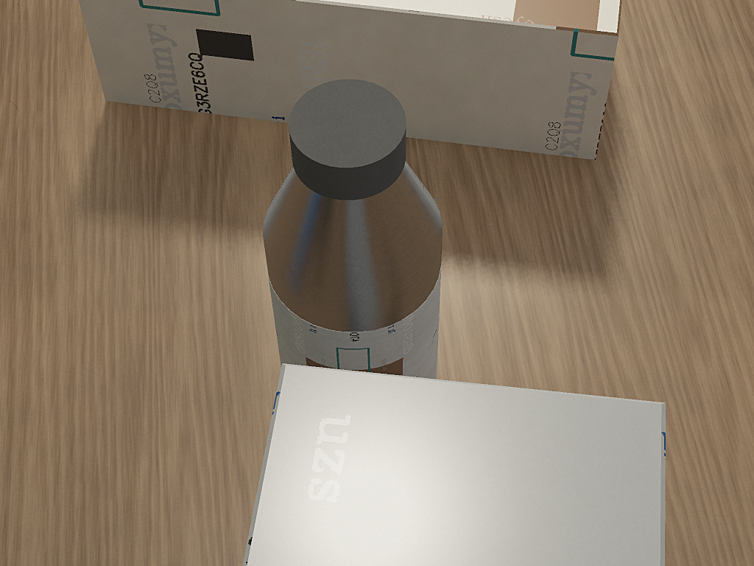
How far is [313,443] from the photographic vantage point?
0.689 ft

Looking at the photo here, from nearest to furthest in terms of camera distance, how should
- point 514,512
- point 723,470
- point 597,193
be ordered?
1. point 514,512
2. point 723,470
3. point 597,193

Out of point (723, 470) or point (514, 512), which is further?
point (723, 470)

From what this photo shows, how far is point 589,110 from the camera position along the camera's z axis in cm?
49.9

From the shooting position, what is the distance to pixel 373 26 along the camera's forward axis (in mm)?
482

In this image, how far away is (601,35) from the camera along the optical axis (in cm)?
46.7

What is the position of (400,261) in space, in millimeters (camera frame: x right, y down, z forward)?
(6, -6, 360)

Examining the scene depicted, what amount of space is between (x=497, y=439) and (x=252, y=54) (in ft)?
1.057

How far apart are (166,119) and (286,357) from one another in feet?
0.549

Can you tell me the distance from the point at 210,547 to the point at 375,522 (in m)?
0.241

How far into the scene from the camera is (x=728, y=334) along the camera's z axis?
0.476m

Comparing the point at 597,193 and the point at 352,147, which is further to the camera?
the point at 597,193

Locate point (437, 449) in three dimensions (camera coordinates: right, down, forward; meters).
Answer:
(0.010, 0.026, 0.209)

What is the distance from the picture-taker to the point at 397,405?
21.4cm

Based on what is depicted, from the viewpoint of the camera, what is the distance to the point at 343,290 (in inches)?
14.18

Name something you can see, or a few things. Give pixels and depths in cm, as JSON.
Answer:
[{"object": "bottle", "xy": [354, 239], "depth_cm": 35.2}]

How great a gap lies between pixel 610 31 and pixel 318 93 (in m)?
0.159

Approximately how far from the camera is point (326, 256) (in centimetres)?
35.6
